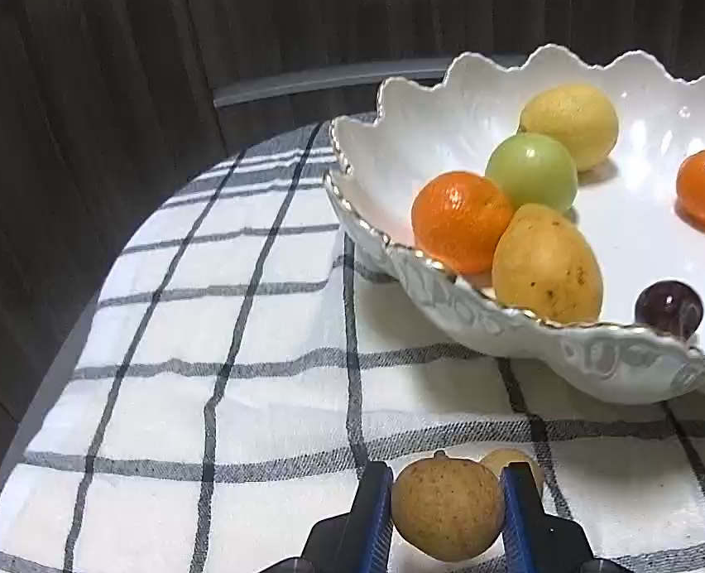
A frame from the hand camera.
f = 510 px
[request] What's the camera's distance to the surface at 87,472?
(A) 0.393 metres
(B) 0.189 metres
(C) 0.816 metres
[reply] B
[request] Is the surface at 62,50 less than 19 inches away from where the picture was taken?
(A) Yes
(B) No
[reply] B
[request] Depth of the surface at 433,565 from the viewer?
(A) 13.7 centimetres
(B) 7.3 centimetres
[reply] A
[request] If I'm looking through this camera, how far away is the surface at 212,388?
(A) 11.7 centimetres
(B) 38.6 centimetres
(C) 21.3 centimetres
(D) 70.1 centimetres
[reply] C
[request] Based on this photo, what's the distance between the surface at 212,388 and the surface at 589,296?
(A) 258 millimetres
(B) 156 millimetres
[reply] B
